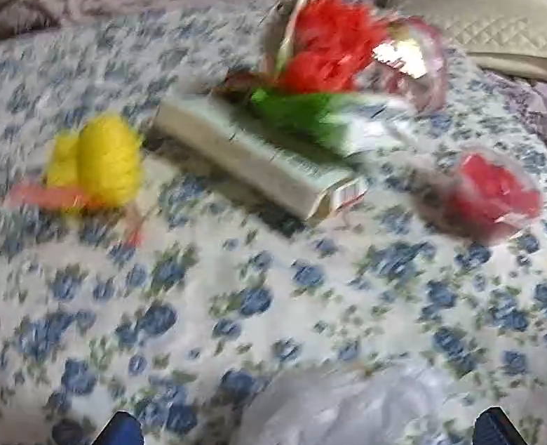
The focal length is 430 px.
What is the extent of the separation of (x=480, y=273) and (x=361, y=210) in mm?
70

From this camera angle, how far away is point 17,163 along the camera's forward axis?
9.02 inches

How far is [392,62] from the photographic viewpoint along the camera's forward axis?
235 mm

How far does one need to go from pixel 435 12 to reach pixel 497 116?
39.5 centimetres

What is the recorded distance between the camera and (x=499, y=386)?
0.163 meters

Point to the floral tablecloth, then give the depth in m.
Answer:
(237, 296), 0.182 m

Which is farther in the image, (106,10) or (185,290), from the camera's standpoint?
(106,10)

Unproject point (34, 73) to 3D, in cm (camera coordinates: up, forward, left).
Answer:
(12.8, 29.8, 19.2)

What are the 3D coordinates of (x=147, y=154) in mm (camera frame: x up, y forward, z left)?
(40, 237, 71)

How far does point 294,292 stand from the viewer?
0.610 feet

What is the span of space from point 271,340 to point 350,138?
0.303 ft

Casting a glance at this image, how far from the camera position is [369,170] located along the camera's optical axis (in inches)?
9.60

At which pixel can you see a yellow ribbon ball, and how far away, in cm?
[100, 163], 17.9 cm

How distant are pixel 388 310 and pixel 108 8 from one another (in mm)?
883

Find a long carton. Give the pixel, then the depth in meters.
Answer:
(252,156), 0.198 meters

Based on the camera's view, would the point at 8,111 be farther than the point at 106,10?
No

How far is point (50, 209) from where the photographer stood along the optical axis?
0.207 m

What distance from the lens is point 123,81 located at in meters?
0.289

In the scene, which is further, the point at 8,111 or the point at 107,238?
the point at 8,111

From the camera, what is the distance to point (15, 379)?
148mm
